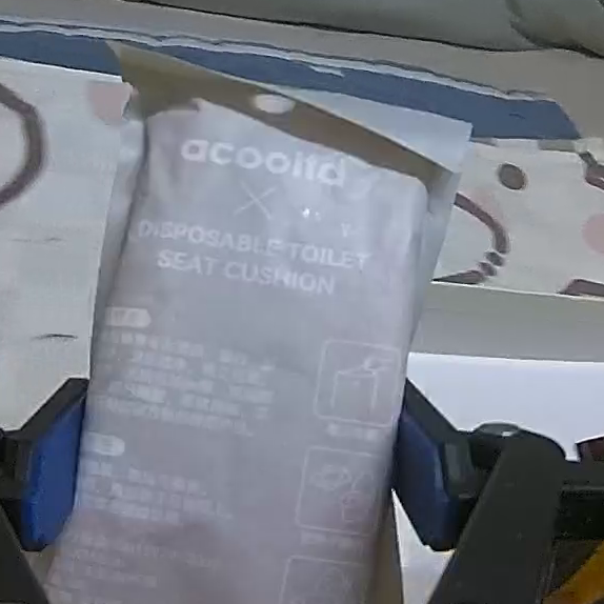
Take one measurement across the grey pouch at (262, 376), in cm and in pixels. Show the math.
True size ≈ 5.3 cm
Endpoints: (95, 339), (398, 407)
Apparent size = √((398 − 95)² + (407 − 339)²) = 311 px
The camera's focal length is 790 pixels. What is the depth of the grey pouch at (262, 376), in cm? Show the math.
Distance from the camera = focal length × true size / apparent size = 790 × 5.3 / 311 = 13.5 cm
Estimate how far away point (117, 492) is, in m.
0.124
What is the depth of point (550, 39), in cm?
78.2
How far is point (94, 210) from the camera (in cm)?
43.4
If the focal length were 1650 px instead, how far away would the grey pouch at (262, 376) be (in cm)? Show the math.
Distance from the camera = focal length × true size / apparent size = 1650 × 5.3 / 311 = 28.1 cm
